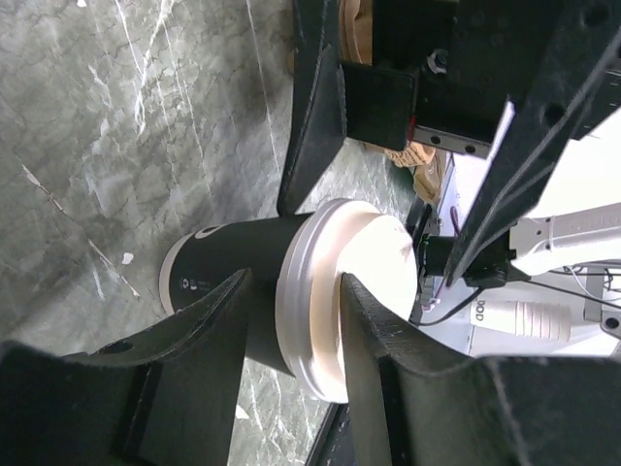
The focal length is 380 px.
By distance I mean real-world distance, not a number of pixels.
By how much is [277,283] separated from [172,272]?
7.7 centimetres

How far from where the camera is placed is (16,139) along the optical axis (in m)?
0.153

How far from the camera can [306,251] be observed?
0.465 ft

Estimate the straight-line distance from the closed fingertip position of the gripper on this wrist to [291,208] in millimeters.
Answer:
64

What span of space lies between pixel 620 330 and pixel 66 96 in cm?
103.6

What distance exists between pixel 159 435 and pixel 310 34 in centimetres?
17.9

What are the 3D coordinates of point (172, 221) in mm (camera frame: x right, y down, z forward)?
(-78, -8, 217)

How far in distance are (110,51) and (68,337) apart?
0.452ft

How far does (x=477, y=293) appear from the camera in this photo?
0.549m

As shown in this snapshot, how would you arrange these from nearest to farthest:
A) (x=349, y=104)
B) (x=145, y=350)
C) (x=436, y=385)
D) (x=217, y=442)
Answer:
(x=436, y=385) < (x=145, y=350) < (x=217, y=442) < (x=349, y=104)

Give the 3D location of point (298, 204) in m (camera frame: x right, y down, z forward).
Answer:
(-0.006, -0.017, 0.211)

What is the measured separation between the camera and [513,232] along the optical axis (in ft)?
1.640

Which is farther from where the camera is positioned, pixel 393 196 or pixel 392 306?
pixel 393 196

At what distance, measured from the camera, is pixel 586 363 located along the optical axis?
0.108 ft

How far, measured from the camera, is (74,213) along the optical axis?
17.2 centimetres

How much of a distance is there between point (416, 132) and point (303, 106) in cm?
7.4

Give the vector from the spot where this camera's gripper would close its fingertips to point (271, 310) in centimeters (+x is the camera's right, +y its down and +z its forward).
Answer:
(-0.9, 1.2, 0.1)

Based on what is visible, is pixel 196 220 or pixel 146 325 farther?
pixel 196 220

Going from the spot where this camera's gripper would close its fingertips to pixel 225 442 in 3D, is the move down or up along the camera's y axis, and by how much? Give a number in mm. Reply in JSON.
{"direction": "down", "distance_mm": 41}

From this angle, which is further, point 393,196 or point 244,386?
point 393,196

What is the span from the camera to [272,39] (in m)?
0.289

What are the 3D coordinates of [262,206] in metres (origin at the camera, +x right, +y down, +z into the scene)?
(-0.035, -0.022, 0.283)

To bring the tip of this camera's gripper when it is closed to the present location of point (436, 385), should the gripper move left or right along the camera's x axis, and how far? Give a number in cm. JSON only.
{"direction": "right", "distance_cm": 2.1}

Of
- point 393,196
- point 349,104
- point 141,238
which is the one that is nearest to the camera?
point 141,238

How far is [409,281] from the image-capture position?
0.186m

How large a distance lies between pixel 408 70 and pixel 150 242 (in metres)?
0.165

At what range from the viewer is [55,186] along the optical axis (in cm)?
16.6
